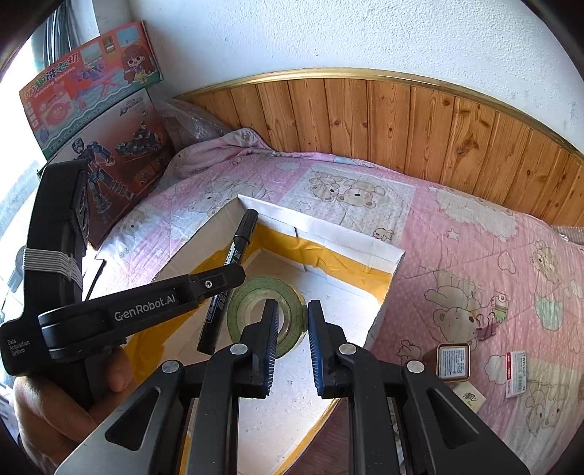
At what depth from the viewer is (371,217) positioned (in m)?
0.387

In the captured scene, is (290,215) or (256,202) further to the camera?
(256,202)

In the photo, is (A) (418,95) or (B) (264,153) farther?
(B) (264,153)

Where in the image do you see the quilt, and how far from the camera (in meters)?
(456, 226), 0.336 meters

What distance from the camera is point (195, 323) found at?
0.999 ft

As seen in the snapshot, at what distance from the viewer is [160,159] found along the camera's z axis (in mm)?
637

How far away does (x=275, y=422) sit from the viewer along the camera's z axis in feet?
0.688

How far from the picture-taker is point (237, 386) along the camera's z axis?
0.213ft

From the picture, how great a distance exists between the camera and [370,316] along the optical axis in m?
0.268

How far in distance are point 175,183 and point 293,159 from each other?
337mm

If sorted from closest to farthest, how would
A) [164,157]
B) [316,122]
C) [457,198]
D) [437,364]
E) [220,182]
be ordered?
[437,364] < [457,198] < [316,122] < [220,182] < [164,157]

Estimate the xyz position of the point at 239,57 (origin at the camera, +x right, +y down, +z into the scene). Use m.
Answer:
(-0.130, -0.472, 0.400)

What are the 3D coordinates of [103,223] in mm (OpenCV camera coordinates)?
(-575, -76, 507)

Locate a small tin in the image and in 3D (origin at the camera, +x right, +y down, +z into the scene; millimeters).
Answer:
(453, 362), at (177, 125, 174)

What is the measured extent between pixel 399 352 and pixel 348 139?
44.6cm

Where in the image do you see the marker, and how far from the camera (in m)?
(241, 240), 0.191 m

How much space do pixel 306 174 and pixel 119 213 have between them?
0.584 meters

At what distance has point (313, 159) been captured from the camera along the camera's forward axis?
54.0cm

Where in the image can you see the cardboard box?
(321,226)

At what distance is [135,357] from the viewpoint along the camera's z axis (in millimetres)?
220

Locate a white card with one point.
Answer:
(515, 373)

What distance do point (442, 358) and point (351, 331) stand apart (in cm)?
12.1
